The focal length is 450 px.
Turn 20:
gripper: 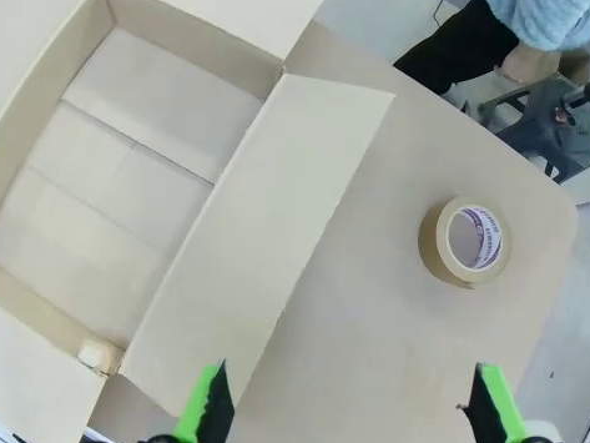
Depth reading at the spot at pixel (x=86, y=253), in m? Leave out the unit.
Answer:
0.485
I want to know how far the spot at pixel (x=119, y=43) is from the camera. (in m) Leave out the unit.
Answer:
0.527
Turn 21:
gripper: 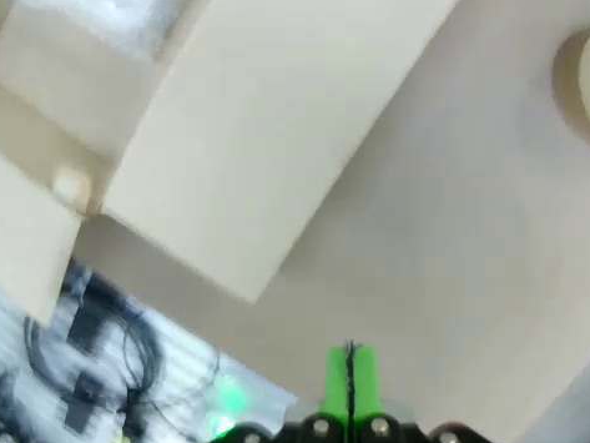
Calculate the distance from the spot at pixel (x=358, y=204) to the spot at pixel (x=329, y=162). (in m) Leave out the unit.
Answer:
0.119
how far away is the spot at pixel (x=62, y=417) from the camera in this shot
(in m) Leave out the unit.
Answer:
0.648
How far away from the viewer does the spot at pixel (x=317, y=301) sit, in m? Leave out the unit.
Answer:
0.402
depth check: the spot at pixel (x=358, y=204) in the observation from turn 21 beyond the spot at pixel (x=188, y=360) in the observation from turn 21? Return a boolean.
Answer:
False
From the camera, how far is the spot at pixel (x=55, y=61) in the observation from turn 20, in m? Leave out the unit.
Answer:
0.445
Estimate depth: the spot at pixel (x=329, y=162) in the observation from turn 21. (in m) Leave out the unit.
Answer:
0.265
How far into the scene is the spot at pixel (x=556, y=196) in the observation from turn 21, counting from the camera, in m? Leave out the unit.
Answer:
0.356
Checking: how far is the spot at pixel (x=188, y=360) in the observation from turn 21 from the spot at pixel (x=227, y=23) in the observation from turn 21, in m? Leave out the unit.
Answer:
0.485
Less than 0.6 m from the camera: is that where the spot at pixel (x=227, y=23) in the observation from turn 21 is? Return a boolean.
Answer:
True
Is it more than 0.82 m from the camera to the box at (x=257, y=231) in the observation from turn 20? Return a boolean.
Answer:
False
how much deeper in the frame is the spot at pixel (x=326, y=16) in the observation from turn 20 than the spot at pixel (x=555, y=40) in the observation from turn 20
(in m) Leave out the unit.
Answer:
0.930
